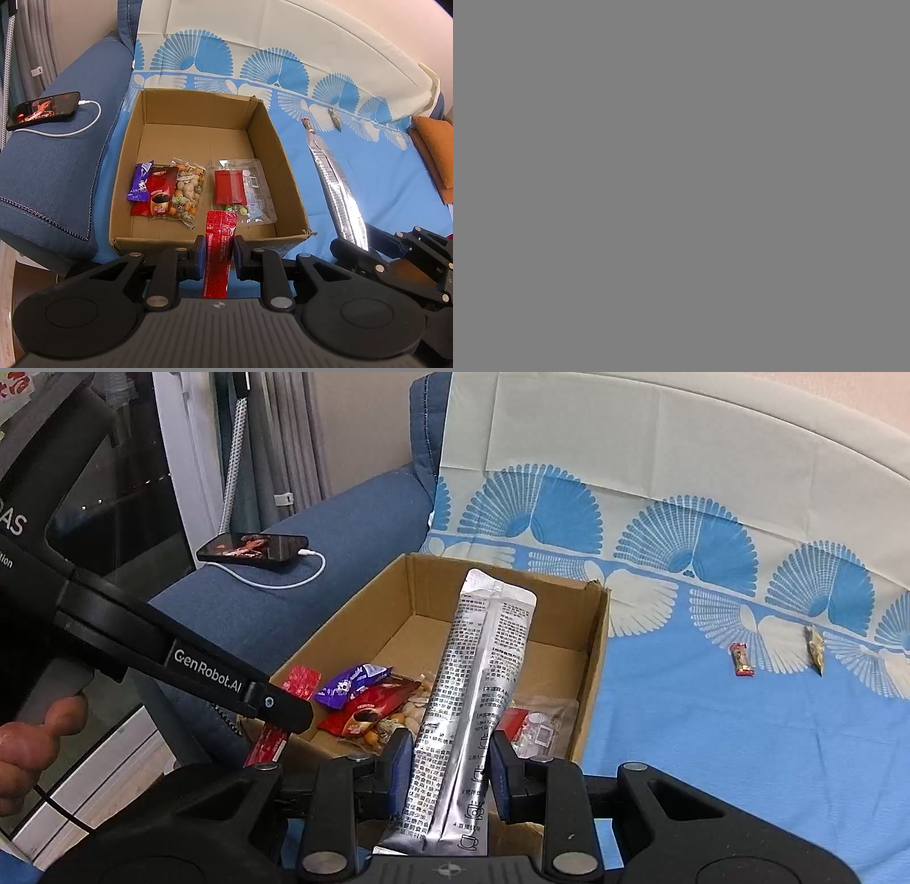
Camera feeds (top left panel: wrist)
- How far is the red coffee packet at 158,192 from where the picture was taken, in inches? Leave out the unit.
= 14
- Distance from camera to the spot at 178,113 minus distance to the red sachet at 220,249: what is it, in inches? Leave out the unit.
= 12
- Could you estimate how far the spot at 205,69 is from the camera, in inches? Leave out the unit.
= 23
- At what distance from the camera does the purple wrapper at 140,181 appear, in inches? Leave out the unit.
= 13
- Which has the larger depth value, the spot at 279,190 or the spot at 365,67?
= spot at 365,67
- What's the range from the camera to the spot at 329,134, in inches? Leave out the unit.
= 25
- Less than 37 inches between the lens and the spot at 346,31?
= yep
